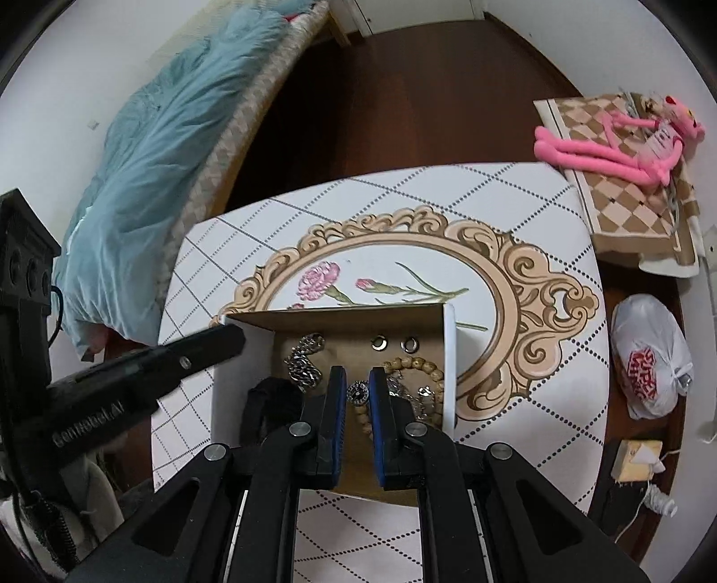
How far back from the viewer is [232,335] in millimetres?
140

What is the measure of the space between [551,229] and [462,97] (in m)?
1.037

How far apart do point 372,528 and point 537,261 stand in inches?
10.67

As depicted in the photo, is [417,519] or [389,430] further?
[417,519]

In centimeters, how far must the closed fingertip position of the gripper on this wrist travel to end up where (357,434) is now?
11.0

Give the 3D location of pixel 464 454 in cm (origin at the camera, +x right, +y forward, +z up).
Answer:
(3.3, 7.0, -4.5)

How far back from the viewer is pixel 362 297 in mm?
250

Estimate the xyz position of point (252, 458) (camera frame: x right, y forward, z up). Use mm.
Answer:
(-31, 69, -46)

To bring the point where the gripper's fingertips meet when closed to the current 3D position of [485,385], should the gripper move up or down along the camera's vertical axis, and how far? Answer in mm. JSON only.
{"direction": "down", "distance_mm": 25}

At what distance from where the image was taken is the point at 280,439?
0.237 ft

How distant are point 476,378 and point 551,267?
11.3 centimetres

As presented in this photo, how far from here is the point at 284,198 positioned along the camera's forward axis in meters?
0.329

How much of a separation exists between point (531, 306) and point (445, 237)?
0.097 metres

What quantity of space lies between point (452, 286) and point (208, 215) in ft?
1.635

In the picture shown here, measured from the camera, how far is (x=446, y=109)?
840 millimetres

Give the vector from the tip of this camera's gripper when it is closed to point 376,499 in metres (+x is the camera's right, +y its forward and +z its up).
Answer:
(0.010, 0.002, -0.076)

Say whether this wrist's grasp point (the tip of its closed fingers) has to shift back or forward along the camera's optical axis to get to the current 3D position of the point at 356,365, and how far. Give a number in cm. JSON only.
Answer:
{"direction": "forward", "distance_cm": 10.2}

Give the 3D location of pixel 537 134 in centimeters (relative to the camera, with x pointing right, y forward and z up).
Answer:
(39.9, 42.5, 37.6)

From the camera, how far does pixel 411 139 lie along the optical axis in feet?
2.806

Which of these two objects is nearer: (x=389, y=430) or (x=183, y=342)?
(x=389, y=430)

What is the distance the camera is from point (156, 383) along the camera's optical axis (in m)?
0.086

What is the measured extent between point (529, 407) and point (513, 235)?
14.5 cm

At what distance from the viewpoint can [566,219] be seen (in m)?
0.191

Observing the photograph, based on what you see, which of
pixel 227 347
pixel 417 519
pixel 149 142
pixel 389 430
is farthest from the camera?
pixel 149 142

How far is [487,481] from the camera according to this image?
6.0cm

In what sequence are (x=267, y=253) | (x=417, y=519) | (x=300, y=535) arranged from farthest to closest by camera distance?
(x=267, y=253) > (x=300, y=535) > (x=417, y=519)

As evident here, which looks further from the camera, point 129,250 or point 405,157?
point 405,157
